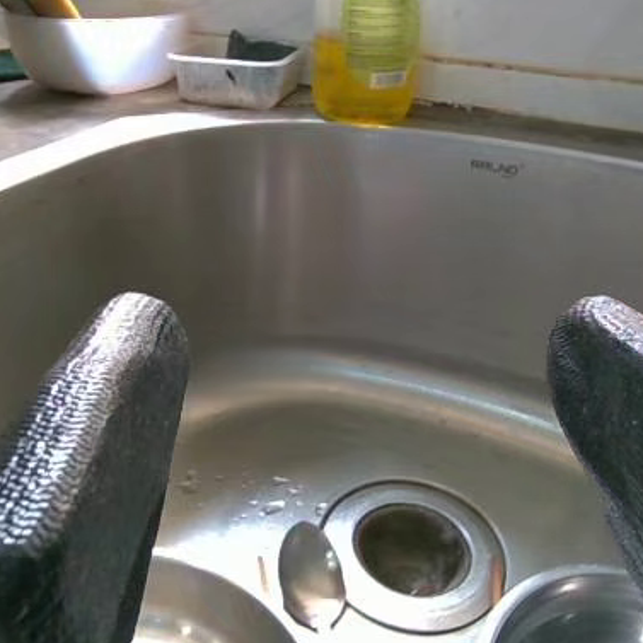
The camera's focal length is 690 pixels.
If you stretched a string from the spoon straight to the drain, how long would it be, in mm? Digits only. 65
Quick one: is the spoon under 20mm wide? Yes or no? No
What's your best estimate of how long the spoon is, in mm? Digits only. 63
